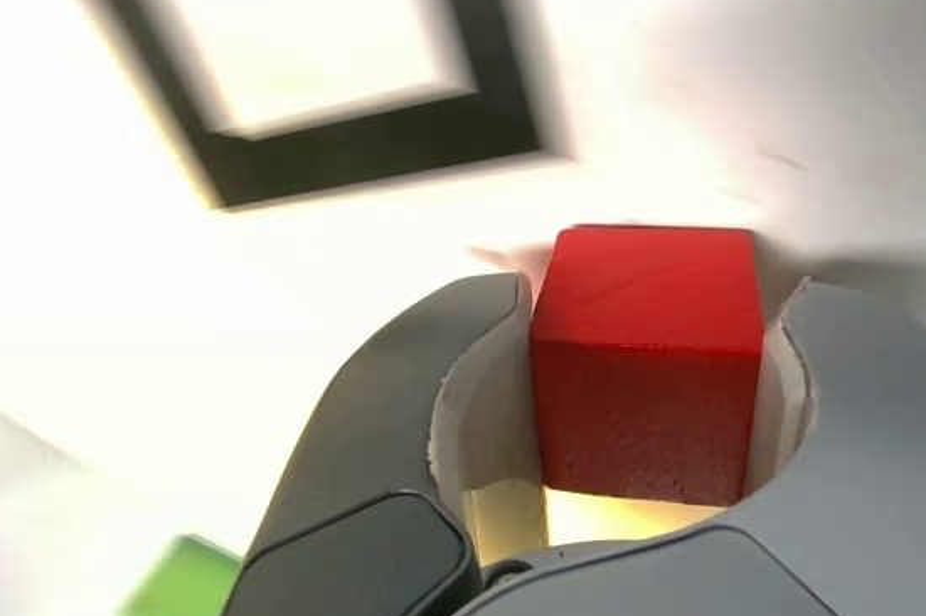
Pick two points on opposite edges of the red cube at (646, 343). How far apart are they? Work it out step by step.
Real size ≈ 5.6 cm
Edge pixels: (634, 499), (655, 228)
Size in pixels = √((655 - 634)² + (499 - 228)²) = 272 px
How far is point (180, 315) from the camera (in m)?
0.201
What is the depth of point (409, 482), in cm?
7.6
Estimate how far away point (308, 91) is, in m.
0.144
